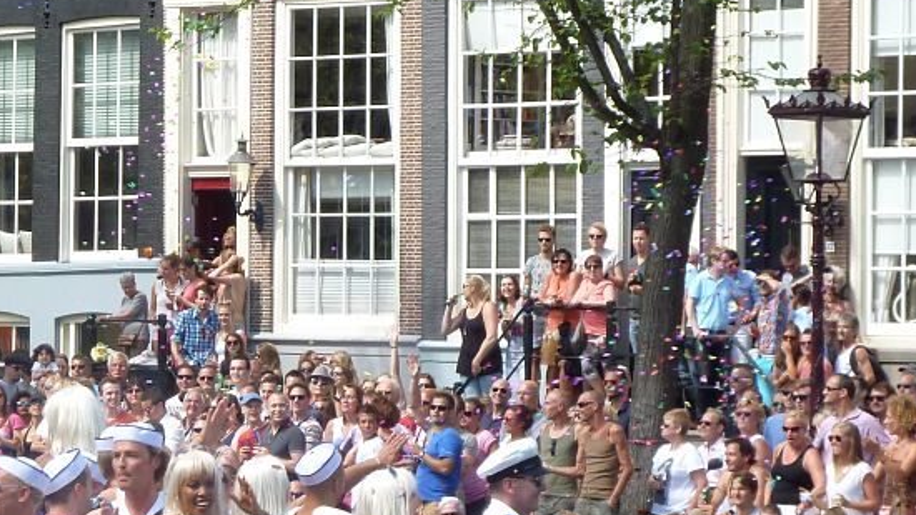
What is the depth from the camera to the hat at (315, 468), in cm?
2150.0
